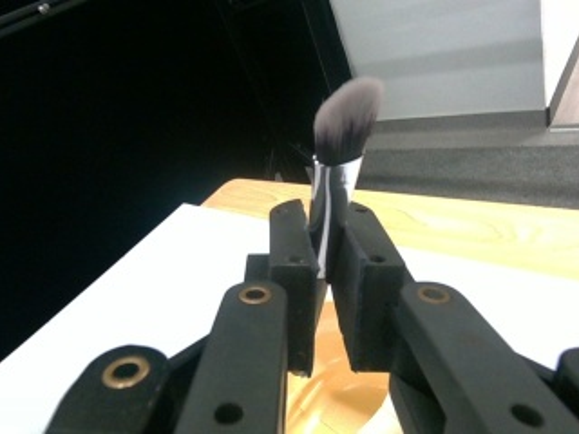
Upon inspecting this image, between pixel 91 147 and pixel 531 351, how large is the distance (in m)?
1.111

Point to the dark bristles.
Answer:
(346,109)

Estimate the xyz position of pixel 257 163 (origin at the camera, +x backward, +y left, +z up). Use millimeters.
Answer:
(-1507, 122, 204)

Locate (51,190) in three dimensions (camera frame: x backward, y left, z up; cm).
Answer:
(-101.5, 62.5, 6.9)

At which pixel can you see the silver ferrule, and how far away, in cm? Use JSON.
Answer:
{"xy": [330, 187], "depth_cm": 8.6}

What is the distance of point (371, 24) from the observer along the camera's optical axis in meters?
1.593

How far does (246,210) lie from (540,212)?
0.354 m

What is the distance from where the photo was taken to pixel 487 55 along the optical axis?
4.725ft

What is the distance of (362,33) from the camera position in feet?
5.374

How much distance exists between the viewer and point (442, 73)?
5.161 ft

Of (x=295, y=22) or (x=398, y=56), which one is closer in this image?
(x=295, y=22)

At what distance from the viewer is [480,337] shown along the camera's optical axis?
0.196ft

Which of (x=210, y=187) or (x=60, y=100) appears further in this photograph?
(x=210, y=187)

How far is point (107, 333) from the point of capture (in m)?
0.432

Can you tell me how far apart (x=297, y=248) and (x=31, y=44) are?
114.4cm

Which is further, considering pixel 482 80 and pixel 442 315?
pixel 482 80

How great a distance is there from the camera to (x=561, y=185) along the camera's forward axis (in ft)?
4.084

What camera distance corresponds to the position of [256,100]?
1.447 meters

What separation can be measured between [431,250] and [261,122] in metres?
1.206
